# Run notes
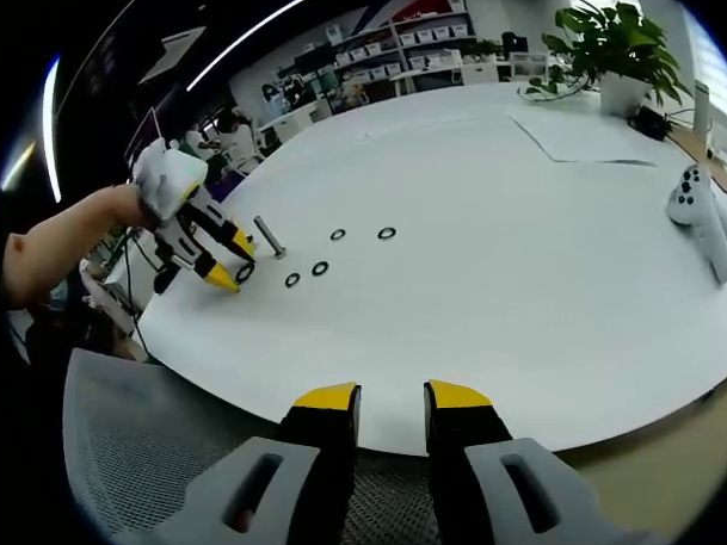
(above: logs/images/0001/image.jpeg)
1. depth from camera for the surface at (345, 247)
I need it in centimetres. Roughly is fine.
27 cm
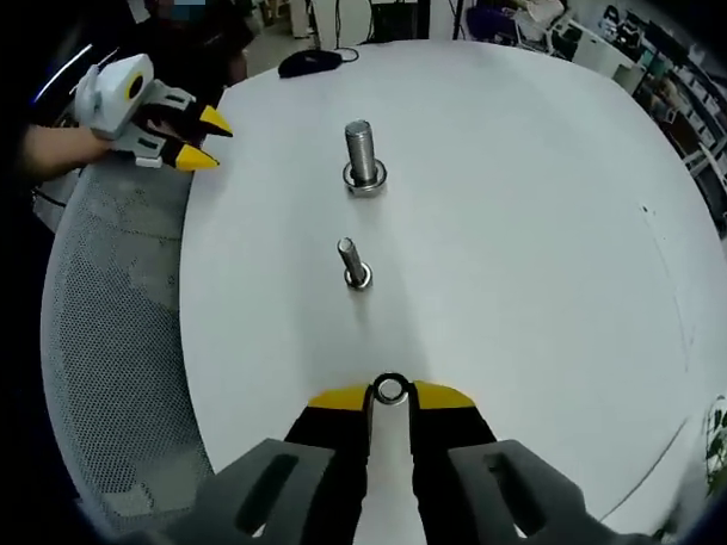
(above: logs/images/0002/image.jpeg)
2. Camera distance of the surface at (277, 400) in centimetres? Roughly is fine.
17 cm
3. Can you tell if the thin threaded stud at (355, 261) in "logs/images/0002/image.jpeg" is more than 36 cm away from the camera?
no
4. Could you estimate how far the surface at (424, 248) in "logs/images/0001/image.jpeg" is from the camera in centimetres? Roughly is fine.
23 cm
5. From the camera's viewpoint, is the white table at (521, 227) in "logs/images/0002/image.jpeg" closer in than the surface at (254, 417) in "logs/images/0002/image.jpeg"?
no
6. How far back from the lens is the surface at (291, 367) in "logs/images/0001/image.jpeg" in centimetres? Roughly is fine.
19 cm
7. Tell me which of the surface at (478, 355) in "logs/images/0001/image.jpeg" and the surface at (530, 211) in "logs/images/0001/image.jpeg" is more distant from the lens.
the surface at (530, 211) in "logs/images/0001/image.jpeg"
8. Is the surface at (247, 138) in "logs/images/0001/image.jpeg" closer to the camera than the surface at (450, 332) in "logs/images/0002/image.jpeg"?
no
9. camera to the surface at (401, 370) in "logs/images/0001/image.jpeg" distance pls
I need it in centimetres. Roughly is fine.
16 cm
